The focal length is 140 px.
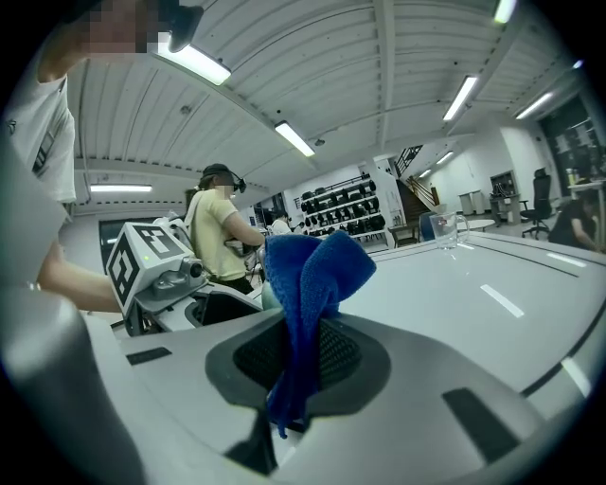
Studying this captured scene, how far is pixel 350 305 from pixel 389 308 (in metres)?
0.07

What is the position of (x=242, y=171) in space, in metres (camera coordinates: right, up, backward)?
(-1.572, 1.726, -3.306)

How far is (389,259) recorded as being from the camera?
1.353ft

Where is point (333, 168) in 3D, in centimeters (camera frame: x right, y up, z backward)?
(86.8, 208.3, -389.1)

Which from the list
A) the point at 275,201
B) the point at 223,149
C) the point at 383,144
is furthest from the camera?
the point at 275,201

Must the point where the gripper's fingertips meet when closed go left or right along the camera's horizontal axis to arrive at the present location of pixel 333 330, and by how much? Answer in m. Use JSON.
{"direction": "right", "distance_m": 0.026}

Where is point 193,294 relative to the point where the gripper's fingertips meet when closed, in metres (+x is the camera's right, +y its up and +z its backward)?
(-0.115, -0.008, -0.023)

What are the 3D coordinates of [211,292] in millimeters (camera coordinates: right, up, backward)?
(-111, -64, -148)

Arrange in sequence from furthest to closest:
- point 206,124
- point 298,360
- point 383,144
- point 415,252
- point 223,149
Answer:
point 383,144 > point 223,149 > point 206,124 > point 415,252 > point 298,360

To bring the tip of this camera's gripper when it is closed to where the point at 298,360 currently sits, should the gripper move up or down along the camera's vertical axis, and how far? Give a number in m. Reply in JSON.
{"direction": "down", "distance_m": 0.034}

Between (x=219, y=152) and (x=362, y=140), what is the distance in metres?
3.28

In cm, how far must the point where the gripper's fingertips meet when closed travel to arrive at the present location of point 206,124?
269.6

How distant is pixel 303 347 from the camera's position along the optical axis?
0.09 m

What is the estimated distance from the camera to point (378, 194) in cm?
330.5

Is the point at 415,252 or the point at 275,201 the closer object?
the point at 415,252

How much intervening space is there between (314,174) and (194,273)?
4529 millimetres

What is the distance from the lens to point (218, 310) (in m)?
0.16

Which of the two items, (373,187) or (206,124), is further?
(373,187)

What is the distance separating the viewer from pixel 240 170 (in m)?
3.21

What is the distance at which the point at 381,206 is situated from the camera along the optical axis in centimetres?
327.0

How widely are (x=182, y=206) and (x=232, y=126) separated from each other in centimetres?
359.0

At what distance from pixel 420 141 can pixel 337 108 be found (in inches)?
106.17

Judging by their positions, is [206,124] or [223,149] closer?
[206,124]

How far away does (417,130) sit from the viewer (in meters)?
2.48

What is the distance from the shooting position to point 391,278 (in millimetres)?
294

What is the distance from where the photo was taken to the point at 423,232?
1.77m

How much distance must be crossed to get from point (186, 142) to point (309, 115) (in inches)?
83.45
